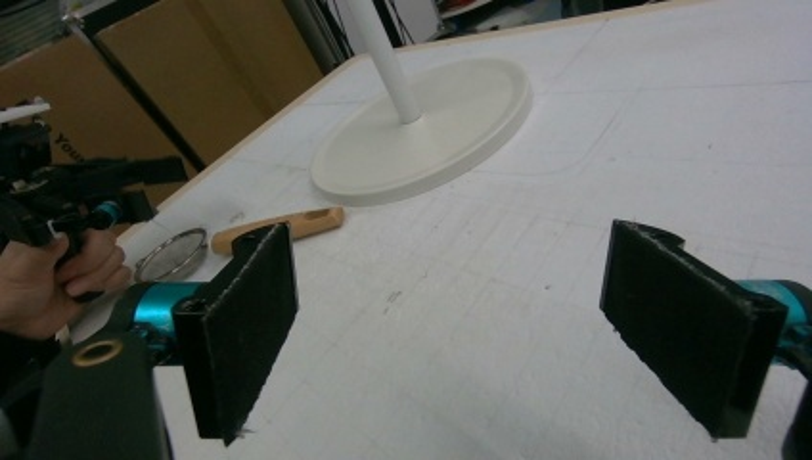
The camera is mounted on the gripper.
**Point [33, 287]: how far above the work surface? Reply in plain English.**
Point [33, 287] is 6.0 cm above the work surface.

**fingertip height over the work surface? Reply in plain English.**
To bring its tips level with the work surface, the hand must descend 8.7 cm.

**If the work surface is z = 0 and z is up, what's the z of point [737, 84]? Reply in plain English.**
Point [737, 84] is 0.0 cm above the work surface.

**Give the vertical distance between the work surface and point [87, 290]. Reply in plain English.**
Measured up from the work surface, point [87, 290] is at 3.0 cm.

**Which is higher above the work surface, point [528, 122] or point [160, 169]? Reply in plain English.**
The one that's higher is point [160, 169].

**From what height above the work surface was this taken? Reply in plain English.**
The camera is 16.0 cm above the work surface.

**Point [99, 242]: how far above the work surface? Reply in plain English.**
Measured up from the work surface, point [99, 242] is at 5.5 cm.

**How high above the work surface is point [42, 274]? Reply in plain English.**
Relative to the work surface, the height of point [42, 274] is 6.5 cm.

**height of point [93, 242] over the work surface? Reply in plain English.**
Relative to the work surface, the height of point [93, 242] is 5.9 cm.

